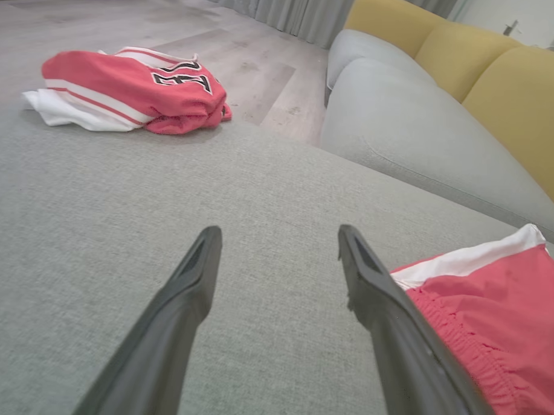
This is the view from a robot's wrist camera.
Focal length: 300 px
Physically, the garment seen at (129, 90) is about 18.8 cm in length.
